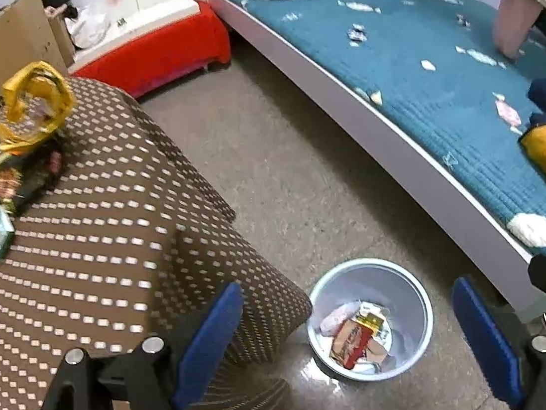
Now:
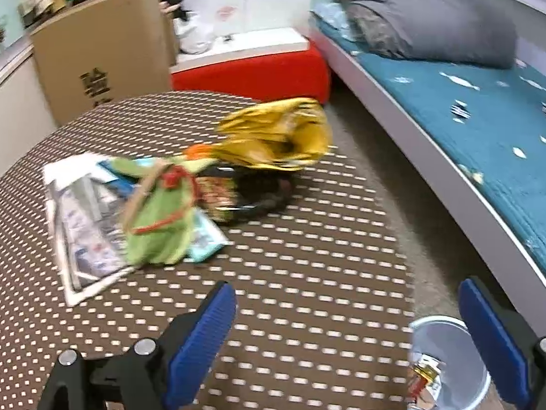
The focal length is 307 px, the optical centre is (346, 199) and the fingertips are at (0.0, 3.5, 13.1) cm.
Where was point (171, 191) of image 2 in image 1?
out of view
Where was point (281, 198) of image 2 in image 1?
[47, 173]
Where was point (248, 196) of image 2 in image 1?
[26, 181]
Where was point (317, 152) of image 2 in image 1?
[55, 115]
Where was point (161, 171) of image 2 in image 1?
out of view
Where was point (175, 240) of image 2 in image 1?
out of view
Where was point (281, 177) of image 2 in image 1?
[53, 151]
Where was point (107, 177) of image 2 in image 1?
out of view
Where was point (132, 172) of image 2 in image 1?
out of view
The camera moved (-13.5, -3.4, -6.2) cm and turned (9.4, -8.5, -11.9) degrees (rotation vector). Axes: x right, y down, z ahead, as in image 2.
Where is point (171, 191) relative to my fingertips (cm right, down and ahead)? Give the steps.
Same point in image 1: out of view, so can't triangulate
Depth ≈ 19.9 cm
Right of the camera ≈ -12.8 cm
Down from the camera ≈ -0.6 cm
From the fingertips = (right, down, depth) − fingertips = (-12.8, -0.6, 19.9) − (0.0, 3.5, 13.1) = (-12.8, -4.1, 6.8) cm
If I closed now, would that point be between the fingertips? no
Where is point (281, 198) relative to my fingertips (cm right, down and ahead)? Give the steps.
Same point in image 1: (47, 173)
Lens distortion: too large to triangulate
Depth ≈ 24.2 cm
Right of the camera = (x − centre x) × depth ÷ focal length = (281 − 346) × 24.2 ÷ 307 = -5.1 cm
Down from the camera = (y − centre y) × depth ÷ focal length = (198 − 199) × 24.2 ÷ 307 = -0.1 cm
From the fingertips = (right, down, depth) − fingertips = (-5.1, -0.1, 24.2) − (0.0, 3.5, 13.1) = (-5.1, -3.6, 11.1) cm
If I closed now, would that point be between the fingertips? no
